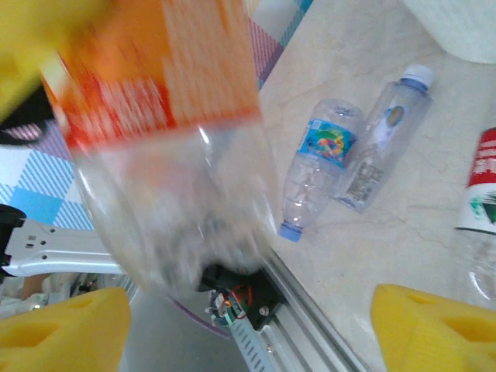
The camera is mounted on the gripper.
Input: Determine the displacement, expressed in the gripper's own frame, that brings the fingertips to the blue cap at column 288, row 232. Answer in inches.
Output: right by 2.3, down by 6.5, forward by 11.0
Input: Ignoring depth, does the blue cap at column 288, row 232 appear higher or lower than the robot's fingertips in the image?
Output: higher
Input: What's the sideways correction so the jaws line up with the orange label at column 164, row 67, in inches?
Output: left by 0.8
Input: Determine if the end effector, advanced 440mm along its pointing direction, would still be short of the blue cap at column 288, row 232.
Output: no
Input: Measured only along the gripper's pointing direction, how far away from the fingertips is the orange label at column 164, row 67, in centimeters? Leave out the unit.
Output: 0.7
